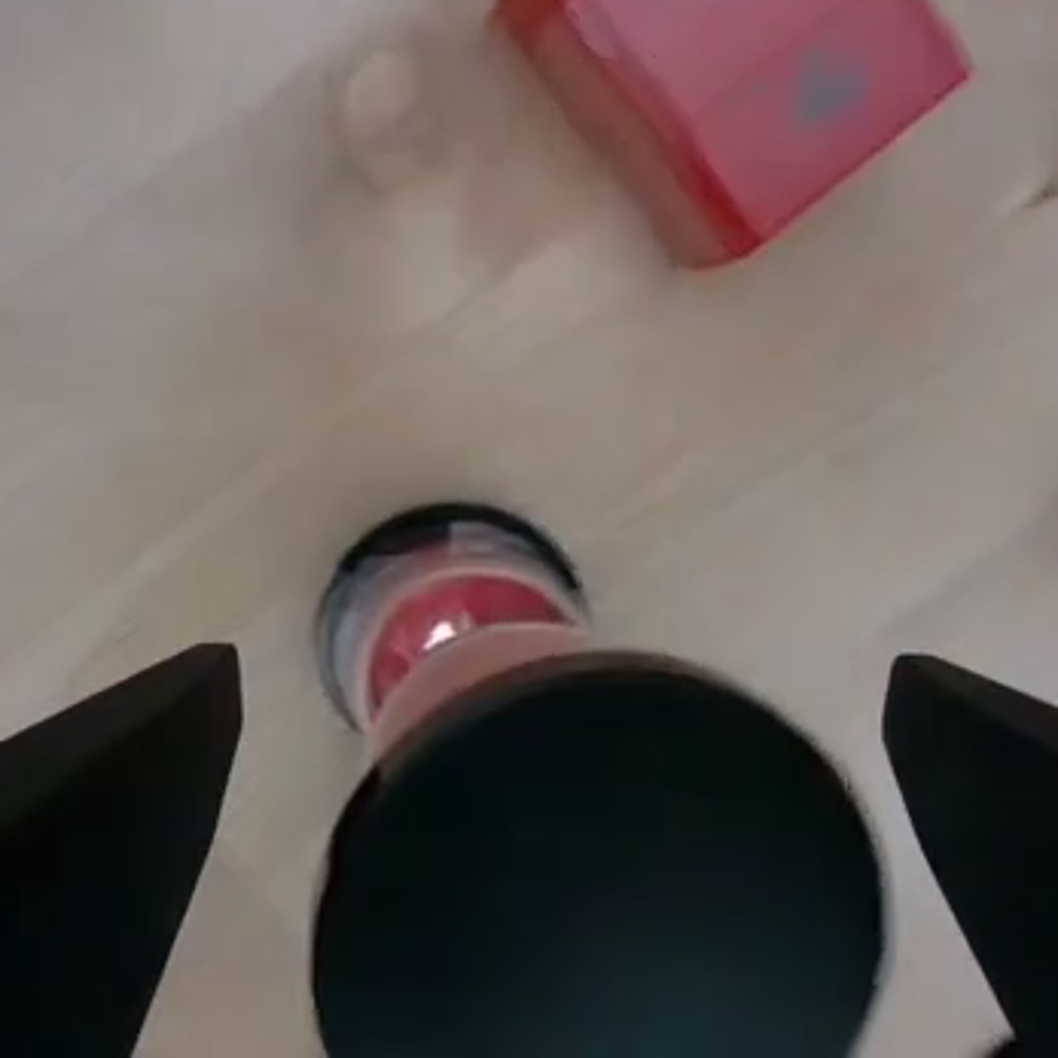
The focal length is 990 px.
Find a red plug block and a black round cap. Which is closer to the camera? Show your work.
Red plug block: pixel (745, 71), depth: about 14.0 cm
Black round cap: pixel (602, 894), depth: about 7.2 cm
Compare the depths: 7.2 < 14.0
Answer: black round cap
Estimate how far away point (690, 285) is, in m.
0.17
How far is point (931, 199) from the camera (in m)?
0.17
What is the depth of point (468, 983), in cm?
7.1
